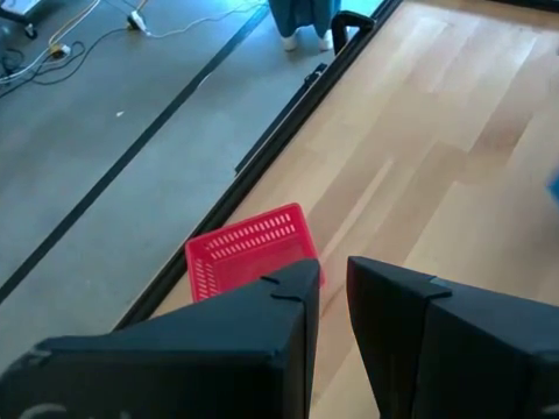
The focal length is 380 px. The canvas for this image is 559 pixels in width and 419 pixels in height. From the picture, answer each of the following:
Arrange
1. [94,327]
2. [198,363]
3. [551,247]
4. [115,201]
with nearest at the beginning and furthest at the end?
[198,363]
[551,247]
[94,327]
[115,201]

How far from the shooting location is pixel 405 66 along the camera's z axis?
60.5 cm

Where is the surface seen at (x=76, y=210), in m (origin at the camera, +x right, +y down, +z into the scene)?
(-0.916, 0.003, 1.727)

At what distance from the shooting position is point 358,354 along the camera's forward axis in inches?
16.29

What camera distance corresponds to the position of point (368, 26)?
2.144 ft

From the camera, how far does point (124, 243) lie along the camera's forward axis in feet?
5.14

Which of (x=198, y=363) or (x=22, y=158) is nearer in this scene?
(x=198, y=363)

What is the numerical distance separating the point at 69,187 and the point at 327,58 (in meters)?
1.38

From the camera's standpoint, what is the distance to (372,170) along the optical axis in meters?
0.53

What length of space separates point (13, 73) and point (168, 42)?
3.505 feet

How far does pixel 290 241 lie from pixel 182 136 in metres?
1.45

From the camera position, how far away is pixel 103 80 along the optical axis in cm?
218.7

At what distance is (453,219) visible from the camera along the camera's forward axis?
461mm

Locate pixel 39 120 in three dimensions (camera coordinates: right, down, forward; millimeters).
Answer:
(-1335, -495, 2131)

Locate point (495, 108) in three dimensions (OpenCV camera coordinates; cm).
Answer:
(30.8, -14.3, 52.3)

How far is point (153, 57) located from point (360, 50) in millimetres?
1865

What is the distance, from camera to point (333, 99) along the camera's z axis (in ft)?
2.00

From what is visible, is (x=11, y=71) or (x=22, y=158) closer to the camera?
(x=22, y=158)

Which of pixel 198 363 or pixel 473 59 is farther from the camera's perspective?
pixel 473 59

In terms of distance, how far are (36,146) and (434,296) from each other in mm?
2381

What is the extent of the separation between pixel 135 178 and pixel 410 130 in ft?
4.80

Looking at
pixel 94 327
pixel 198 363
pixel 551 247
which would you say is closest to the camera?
pixel 198 363

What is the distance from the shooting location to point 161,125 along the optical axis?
1878 millimetres
